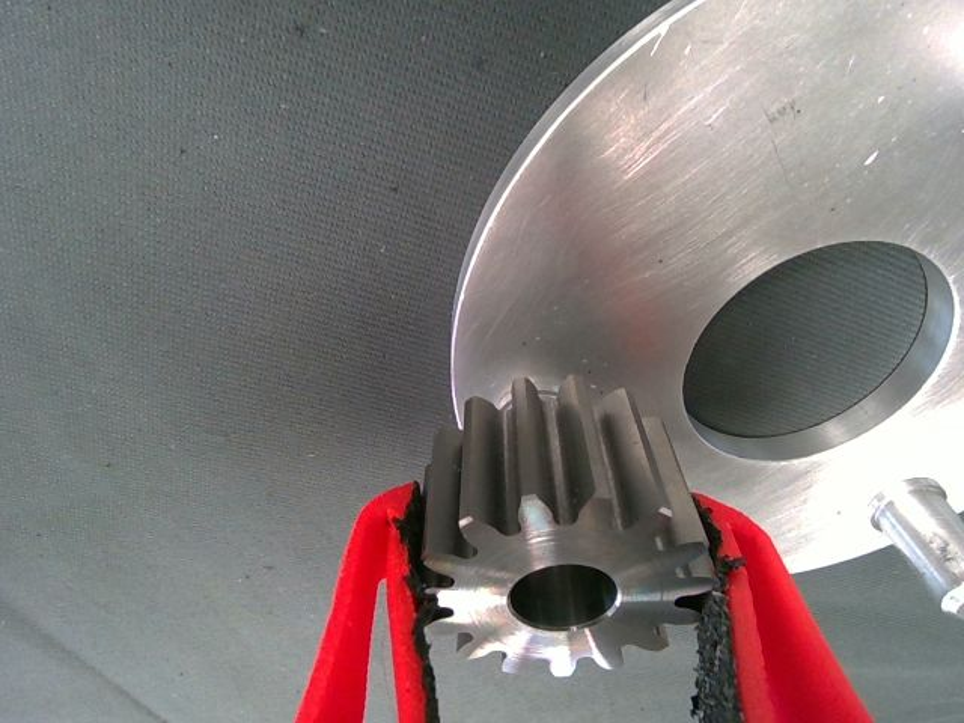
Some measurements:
- Camera-frame coordinates of the disc (x forward, y right, z up), in cm?
= [8.9, 3.9, 2.9]
- What would the coordinates of the gear be in the camera's reference frame (x forward, y right, z up), in cm?
= [7.6, 1.0, -2.2]
